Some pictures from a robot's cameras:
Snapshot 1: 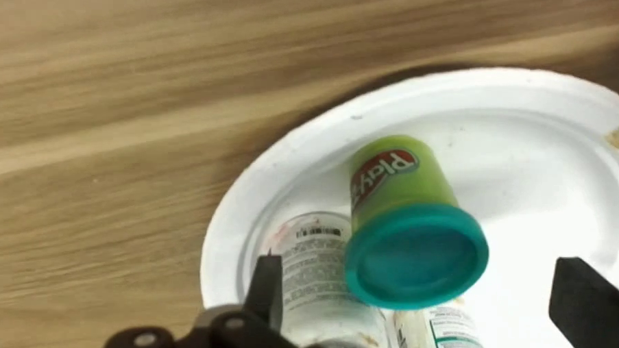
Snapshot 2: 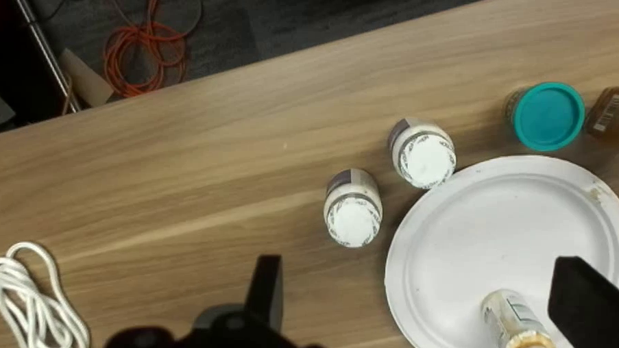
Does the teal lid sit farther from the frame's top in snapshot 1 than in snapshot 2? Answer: Yes.
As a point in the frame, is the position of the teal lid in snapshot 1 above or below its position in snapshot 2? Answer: Below.
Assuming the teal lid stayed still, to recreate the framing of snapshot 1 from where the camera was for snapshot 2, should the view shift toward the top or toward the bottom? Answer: Toward the top.
